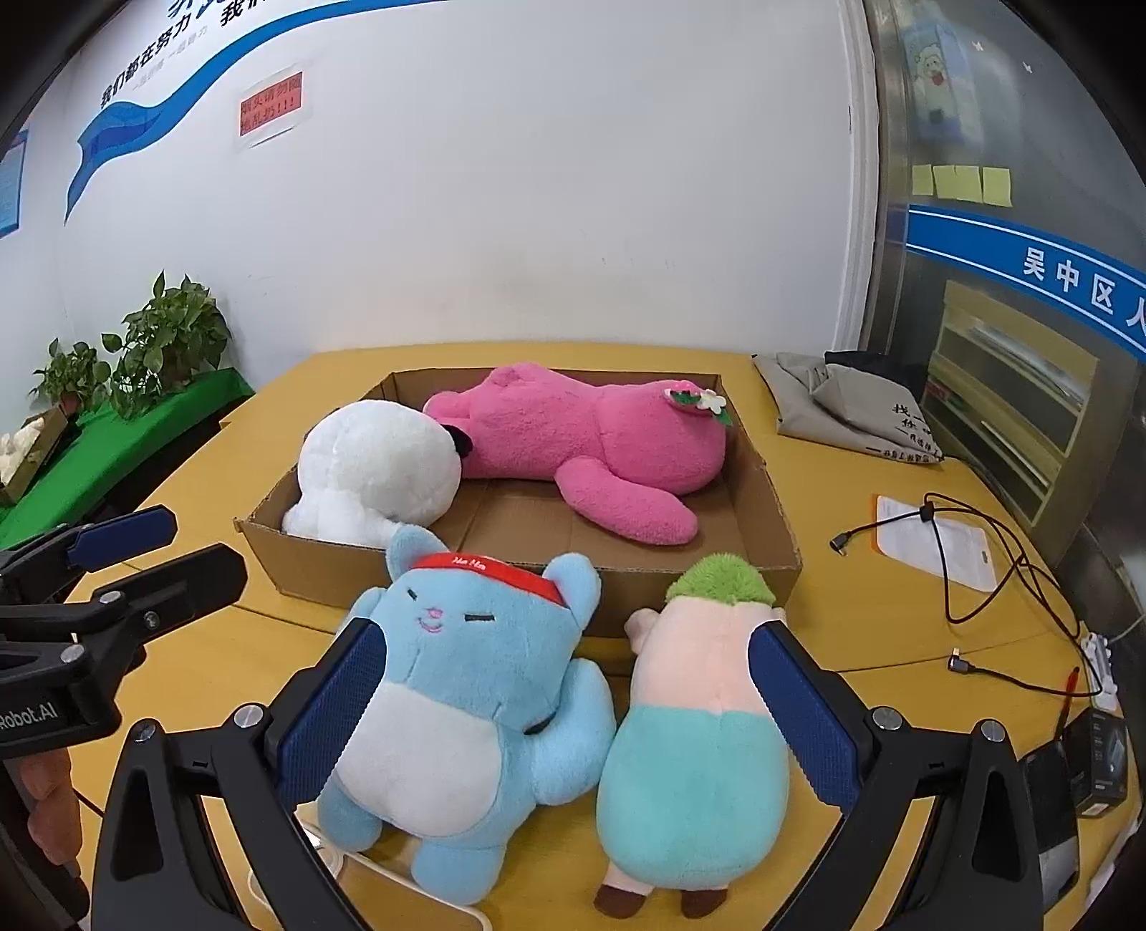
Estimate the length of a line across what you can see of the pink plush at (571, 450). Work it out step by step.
Real size ≈ 25.0 cm
Opposite edges: (470, 439), (720, 468)
Apparent size = √((720 − 470)² + (468 − 439)²) = 252 px
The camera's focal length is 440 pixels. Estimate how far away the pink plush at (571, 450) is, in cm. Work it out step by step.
Distance = focal length × real size ÷ apparent size = 440 × 25.0 ÷ 252 = 43.7 cm
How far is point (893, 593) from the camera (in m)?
0.338
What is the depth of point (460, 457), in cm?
42.7
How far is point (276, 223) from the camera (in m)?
0.783
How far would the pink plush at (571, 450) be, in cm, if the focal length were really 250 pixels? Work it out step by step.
Distance = focal length × real size ÷ apparent size = 250 × 25.0 ÷ 252 = 24.8 cm
